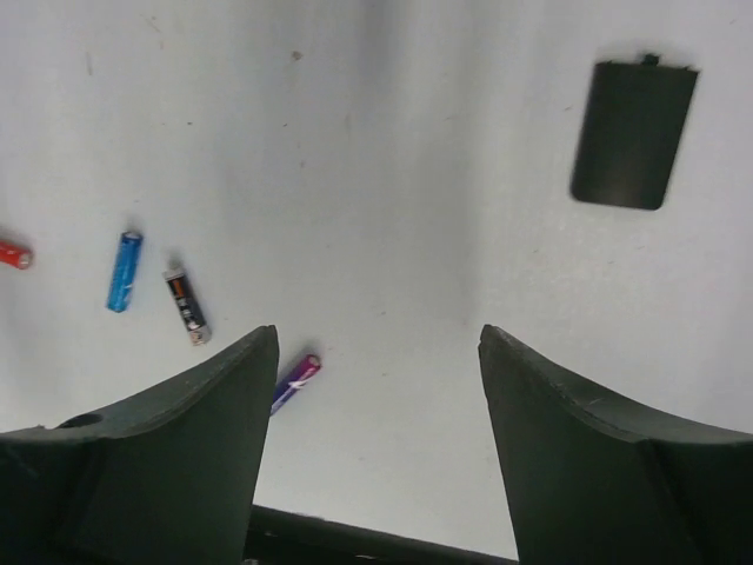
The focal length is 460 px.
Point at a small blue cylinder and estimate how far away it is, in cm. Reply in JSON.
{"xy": [122, 270], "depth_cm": 23.9}
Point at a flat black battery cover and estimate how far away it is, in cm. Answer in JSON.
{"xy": [632, 133], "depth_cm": 18.8}
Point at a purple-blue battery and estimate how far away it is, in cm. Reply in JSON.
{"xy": [294, 380], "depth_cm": 24.1}
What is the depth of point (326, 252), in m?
0.23
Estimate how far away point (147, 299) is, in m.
0.25
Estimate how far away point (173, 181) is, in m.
0.23
